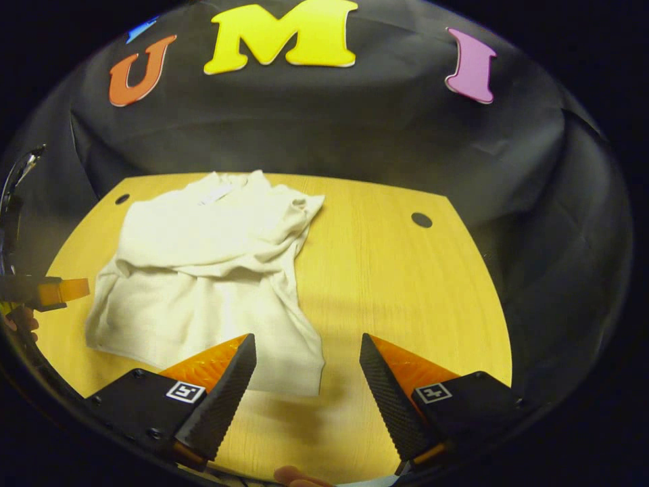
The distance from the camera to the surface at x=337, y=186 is 0.55 meters.
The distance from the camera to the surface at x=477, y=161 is 0.48 meters.
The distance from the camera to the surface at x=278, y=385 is 0.20 meters.
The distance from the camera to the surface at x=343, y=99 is 0.39 meters.
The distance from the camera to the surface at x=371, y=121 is 0.43 meters.
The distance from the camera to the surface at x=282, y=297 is 0.28 meters.
